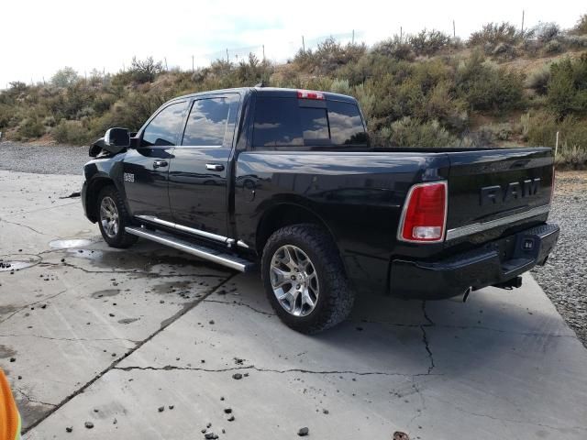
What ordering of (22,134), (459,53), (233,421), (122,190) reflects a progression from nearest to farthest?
(233,421), (122,190), (459,53), (22,134)

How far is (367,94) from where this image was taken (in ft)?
53.0

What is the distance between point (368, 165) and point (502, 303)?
7.37ft

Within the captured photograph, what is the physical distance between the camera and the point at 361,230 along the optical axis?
10.3 feet

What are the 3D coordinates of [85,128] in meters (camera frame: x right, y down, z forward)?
(-10.45, -4.59, 23.53)

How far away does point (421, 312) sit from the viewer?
4191mm

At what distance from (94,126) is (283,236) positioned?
73.3 feet

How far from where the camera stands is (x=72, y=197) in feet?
32.0

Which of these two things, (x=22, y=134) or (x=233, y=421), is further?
(x=22, y=134)

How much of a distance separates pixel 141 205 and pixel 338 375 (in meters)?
3.30

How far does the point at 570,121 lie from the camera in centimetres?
1374

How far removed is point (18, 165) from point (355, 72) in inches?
520

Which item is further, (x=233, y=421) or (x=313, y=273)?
(x=313, y=273)

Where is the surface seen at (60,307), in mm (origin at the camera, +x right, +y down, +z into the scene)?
(-2114, 793, 4234)

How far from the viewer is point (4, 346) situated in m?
3.54

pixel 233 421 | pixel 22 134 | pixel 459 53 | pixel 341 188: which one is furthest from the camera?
pixel 22 134

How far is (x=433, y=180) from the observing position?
2.81m

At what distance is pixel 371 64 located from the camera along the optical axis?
2019 centimetres

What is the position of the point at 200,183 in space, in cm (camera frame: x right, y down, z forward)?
(-89, -35, 446)

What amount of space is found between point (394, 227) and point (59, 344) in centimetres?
265

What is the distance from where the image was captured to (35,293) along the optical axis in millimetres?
4578

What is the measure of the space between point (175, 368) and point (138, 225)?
10.1 feet
